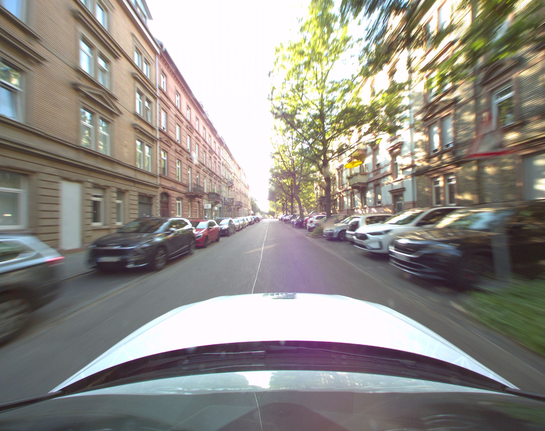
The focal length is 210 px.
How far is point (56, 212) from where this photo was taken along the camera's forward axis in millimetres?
8732

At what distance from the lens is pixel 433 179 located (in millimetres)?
13968

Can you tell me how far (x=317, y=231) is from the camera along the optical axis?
14285mm

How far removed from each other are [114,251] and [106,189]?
25.7 ft

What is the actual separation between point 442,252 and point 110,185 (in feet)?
47.7

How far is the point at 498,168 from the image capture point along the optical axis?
9.85m

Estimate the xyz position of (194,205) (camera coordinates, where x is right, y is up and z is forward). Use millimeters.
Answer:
(-9129, 1137, 24645)

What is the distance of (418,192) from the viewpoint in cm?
1512

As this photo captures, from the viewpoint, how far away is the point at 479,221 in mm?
5185

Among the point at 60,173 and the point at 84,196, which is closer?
the point at 60,173

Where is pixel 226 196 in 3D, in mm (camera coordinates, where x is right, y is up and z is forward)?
(-9356, 3829, 43012)

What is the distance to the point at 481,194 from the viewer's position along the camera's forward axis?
35.1 feet

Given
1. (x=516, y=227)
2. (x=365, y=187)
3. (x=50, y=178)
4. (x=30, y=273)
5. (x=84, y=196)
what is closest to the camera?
(x=30, y=273)

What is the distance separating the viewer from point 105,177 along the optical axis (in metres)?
11.2

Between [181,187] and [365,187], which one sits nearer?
[181,187]

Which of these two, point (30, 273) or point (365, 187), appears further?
point (365, 187)

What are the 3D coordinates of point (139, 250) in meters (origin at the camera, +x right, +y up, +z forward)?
(-3.70, -0.95, 5.90)

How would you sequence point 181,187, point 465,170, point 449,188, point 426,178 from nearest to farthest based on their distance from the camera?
1. point 465,170
2. point 449,188
3. point 426,178
4. point 181,187

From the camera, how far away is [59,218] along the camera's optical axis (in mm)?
8825

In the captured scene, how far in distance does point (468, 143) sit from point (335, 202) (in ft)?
107

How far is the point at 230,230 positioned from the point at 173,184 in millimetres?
7149

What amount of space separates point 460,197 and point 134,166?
20199 mm

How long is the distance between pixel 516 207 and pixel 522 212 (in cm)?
59
